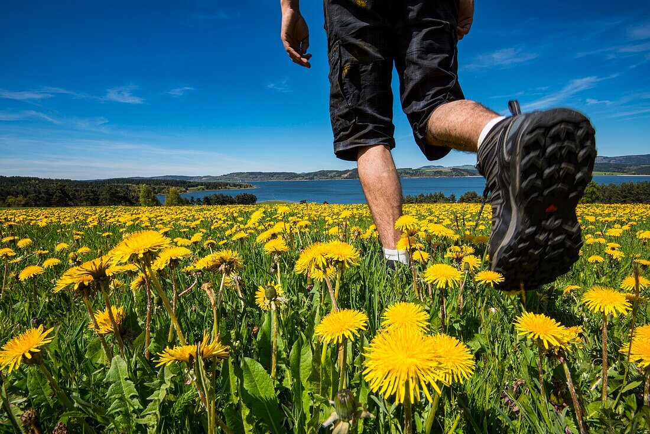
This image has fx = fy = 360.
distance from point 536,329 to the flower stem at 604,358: 11 centimeters
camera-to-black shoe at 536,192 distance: 56 centimeters
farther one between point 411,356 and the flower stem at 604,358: the flower stem at 604,358
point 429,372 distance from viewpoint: 33 centimeters
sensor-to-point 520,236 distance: 56 centimeters
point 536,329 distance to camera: 43 centimeters
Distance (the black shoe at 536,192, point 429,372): 37 centimeters
